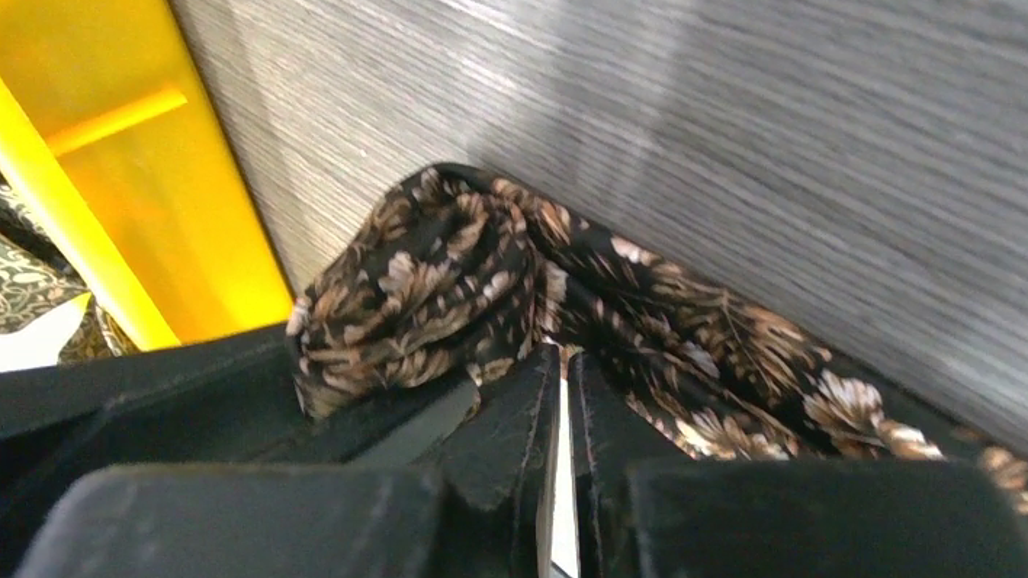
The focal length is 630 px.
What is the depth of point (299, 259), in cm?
25.2
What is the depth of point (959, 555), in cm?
3.1
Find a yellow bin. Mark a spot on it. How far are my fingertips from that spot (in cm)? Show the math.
Where the fingertips would meet: at (561, 358), depth ≈ 14.9 cm
Yellow bin: at (92, 122), depth ≈ 17.9 cm
Forward = object depth − fingertip depth = 17.9 − 14.9 = 3.0 cm
Right of the fingertips ≈ -13.6 cm
Down from the fingertips ≈ -6.4 cm
Total distance = √(forward² + right² + down²) = √(3.0² + (-13.6)² + (-6.4)²) = 15.3 cm
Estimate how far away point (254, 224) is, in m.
0.248
